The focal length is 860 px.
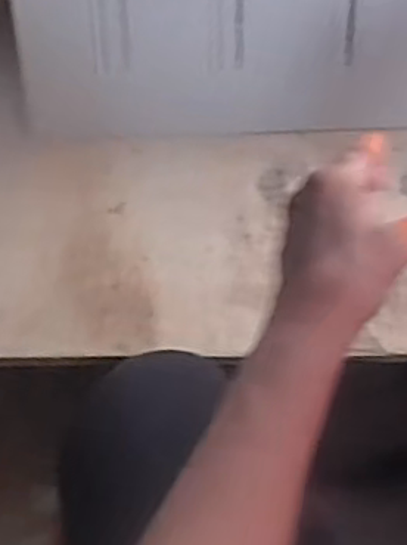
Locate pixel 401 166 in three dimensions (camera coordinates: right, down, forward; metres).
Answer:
(0.179, -0.096, 0.772)

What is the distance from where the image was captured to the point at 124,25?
74.3cm

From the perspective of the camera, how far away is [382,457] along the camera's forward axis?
88.2cm

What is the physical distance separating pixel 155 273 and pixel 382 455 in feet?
1.122

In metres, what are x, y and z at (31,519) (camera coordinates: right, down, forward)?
(-0.134, 0.193, 0.681)

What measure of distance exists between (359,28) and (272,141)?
0.122 metres

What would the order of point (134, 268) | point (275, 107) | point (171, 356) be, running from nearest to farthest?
point (171, 356) < point (134, 268) < point (275, 107)

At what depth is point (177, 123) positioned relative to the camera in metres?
0.801

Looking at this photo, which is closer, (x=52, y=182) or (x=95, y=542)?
(x=95, y=542)

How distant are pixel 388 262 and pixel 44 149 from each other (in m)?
0.436

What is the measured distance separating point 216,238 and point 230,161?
0.089m

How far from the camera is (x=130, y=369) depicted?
0.643 m

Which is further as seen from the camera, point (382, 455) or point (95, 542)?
point (382, 455)

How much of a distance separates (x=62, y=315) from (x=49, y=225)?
3.69 inches

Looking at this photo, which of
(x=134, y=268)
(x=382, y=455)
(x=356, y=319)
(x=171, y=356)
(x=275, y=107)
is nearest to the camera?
(x=356, y=319)

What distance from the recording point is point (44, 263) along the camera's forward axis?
706 millimetres

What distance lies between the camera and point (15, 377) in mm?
651

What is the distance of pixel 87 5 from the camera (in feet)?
2.336

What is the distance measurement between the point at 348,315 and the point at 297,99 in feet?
1.424

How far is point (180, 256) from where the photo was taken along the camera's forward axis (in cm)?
70.9

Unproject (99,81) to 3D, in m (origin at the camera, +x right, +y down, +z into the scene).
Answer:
(-0.091, -0.168, 0.769)

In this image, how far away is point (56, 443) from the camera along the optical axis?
0.664 metres

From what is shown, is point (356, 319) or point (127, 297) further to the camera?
point (127, 297)
